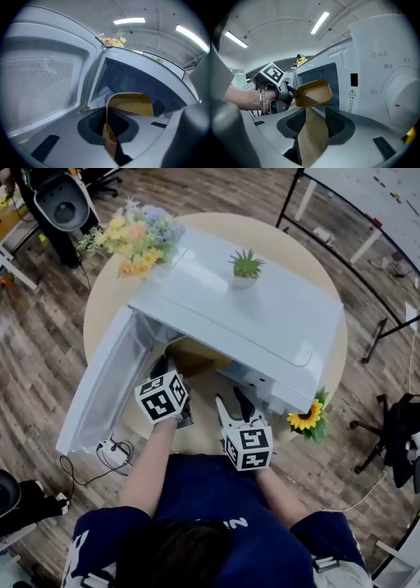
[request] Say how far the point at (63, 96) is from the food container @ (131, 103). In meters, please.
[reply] 0.193
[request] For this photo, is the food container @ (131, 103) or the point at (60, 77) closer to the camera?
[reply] point at (60, 77)
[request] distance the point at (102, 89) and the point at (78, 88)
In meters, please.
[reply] 0.147
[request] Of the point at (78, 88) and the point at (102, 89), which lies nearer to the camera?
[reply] point at (78, 88)
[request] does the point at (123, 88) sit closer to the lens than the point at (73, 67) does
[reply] no
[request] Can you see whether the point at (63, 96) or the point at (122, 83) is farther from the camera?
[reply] point at (122, 83)
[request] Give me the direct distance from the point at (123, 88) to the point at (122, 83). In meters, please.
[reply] 0.045
